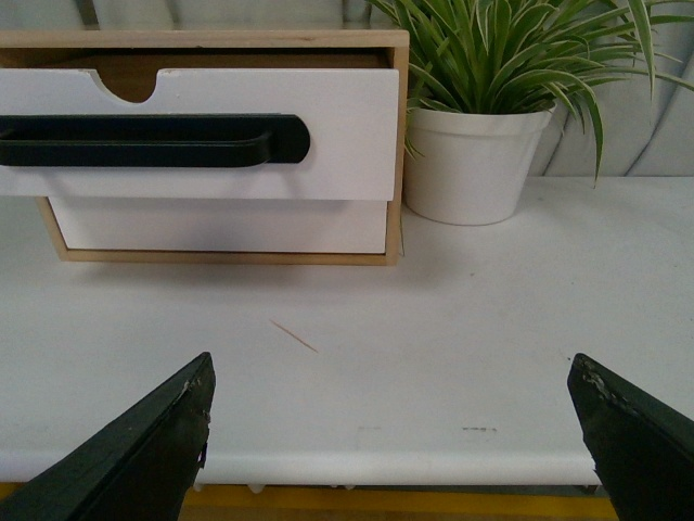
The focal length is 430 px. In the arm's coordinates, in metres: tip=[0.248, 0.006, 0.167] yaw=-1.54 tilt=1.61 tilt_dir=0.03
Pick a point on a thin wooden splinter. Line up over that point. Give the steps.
Thin wooden splinter: at (294, 335)
Spot straight below the gripper: below the picture
Error right in the picture ≈ -0.055 m
Error up in the picture ≈ 0.203 m
Picture right, in the arm's axes = (cos(yaw), sin(yaw)) = (cos(-1.54), sin(-1.54)) = (0.031, -1.000)
Picture up, in the arm's axes = (-sin(yaw), cos(yaw)) = (1.000, 0.031)
Move = error right × picture right + error up × picture up = -0.055 × (0.031, -1.000) + 0.203 × (1.000, 0.031) = (0.201, 0.061) m
New position = tip + move = (0.248, 0.006) + (0.201, 0.061) = (0.449, 0.067) m
Distance to move = √(0.201² + 0.061²) = 0.210 m
Lined up to begin with (within 0.02 m)? 0.210 ≥ 0.02, so no
